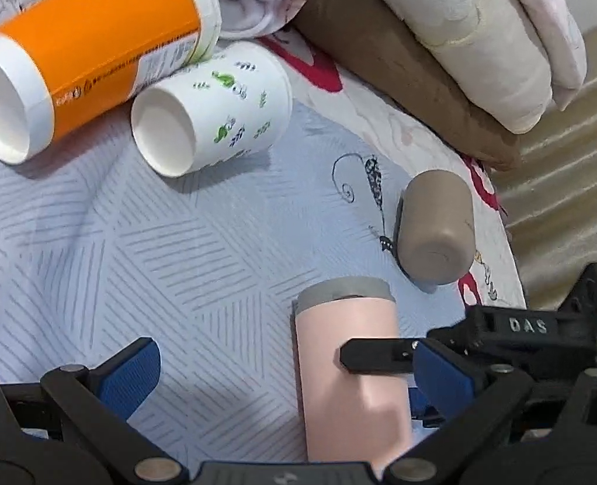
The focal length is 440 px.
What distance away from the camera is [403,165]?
57.7cm

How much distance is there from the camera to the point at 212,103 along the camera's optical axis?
8.46 inches

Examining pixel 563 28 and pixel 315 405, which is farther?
pixel 563 28

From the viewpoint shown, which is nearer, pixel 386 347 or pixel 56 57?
pixel 56 57

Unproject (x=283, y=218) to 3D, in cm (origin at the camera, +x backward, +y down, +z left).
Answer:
(-30.9, -1.7, 1.1)

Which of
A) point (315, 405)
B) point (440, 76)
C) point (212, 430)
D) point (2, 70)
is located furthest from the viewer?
point (440, 76)

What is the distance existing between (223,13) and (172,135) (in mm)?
171

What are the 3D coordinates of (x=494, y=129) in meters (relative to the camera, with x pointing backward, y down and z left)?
(-0.735, -0.209, -0.366)

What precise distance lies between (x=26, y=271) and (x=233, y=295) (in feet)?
0.388

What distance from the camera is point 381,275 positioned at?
37.9cm

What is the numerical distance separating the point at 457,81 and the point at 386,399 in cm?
57.2

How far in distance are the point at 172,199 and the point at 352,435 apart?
0.163m

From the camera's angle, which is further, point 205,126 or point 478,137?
point 478,137

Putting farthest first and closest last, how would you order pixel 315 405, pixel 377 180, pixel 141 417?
pixel 377 180 > pixel 315 405 > pixel 141 417

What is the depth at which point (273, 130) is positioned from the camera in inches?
10.34

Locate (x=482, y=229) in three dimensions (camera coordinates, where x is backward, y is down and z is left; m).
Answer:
(-0.751, -0.024, -0.337)

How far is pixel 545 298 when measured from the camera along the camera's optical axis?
3.247 feet

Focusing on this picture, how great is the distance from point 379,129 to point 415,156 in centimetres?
8.9

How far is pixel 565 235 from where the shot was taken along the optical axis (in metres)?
1.034

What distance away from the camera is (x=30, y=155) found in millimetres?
160

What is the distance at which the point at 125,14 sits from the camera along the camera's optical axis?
17.4 centimetres

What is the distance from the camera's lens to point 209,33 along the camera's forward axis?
0.228 meters
